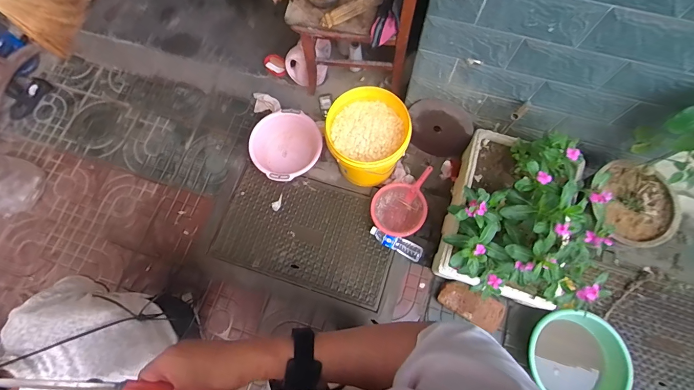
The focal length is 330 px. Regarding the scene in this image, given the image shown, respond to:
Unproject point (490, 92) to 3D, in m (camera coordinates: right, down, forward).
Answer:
(0.489, -0.348, 1.135)

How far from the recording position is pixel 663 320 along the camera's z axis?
1.030m

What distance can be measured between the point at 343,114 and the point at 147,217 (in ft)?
3.211

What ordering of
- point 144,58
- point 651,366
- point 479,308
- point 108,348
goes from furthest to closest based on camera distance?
1. point 144,58
2. point 479,308
3. point 651,366
4. point 108,348

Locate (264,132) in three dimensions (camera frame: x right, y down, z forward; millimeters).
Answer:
(-366, -277, 1484)

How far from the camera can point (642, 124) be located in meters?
0.961

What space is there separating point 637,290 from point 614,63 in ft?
2.497

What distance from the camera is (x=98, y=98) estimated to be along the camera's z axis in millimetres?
1627

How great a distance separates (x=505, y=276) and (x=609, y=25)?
26.50 inches

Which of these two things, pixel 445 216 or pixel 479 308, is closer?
pixel 479 308

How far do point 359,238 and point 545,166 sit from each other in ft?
2.383

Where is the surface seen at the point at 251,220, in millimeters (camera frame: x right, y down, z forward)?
(-419, 111, 1463)

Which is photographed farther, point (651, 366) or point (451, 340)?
point (651, 366)

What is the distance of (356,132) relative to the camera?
4.027 ft

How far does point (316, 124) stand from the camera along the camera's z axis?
4.805 feet

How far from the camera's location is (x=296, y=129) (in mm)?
1490

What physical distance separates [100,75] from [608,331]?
7.720ft

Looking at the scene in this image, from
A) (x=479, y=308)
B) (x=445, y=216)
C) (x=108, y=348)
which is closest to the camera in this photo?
(x=108, y=348)

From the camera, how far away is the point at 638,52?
0.823m

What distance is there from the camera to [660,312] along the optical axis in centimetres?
105.4

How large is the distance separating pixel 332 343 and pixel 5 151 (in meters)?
2.005

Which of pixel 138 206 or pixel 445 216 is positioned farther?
pixel 138 206

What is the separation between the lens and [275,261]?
140.4 centimetres
